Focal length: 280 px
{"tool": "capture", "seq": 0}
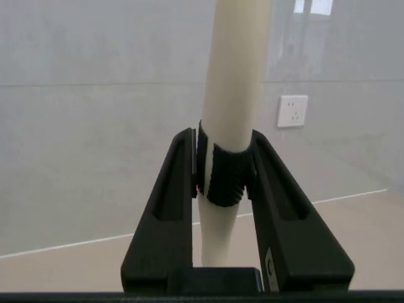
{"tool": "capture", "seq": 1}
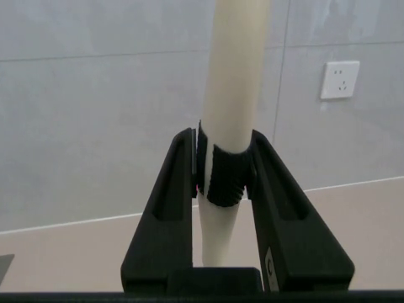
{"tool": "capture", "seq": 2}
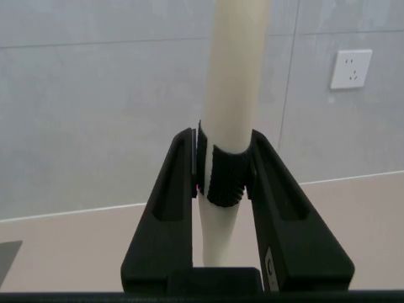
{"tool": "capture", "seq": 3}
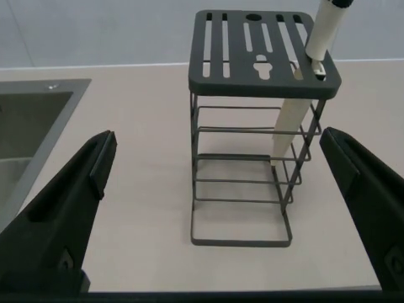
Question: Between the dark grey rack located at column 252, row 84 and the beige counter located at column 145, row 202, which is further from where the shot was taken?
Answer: the beige counter

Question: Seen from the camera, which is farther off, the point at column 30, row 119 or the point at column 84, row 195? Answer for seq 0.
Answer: the point at column 84, row 195

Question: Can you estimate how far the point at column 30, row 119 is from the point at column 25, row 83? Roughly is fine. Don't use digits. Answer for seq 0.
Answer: seven centimetres

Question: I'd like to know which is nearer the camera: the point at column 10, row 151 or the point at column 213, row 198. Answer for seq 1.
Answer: the point at column 213, row 198

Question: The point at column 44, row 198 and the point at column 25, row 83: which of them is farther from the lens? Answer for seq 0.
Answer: the point at column 44, row 198

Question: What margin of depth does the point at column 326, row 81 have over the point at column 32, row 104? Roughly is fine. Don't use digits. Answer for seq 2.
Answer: eleven centimetres

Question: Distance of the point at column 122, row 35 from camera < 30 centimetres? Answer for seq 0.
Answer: nope

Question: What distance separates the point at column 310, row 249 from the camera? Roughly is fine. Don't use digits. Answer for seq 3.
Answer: thirty-one centimetres

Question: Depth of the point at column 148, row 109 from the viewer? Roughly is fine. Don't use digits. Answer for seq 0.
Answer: sixty-one centimetres

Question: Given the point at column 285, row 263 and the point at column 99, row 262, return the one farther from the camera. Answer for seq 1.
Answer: the point at column 99, row 262

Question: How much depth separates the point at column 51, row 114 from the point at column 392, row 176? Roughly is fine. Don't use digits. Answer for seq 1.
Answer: thirty-one centimetres

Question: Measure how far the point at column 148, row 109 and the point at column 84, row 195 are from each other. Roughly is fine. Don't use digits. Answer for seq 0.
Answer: twenty-four centimetres

